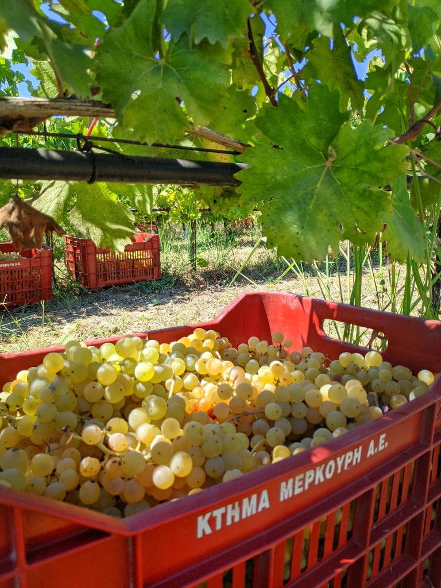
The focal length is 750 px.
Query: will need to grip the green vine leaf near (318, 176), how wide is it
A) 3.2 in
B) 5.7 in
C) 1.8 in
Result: B
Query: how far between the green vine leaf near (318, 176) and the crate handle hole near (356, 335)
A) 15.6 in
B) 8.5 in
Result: A
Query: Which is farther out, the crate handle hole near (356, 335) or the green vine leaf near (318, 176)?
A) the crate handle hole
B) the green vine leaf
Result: A
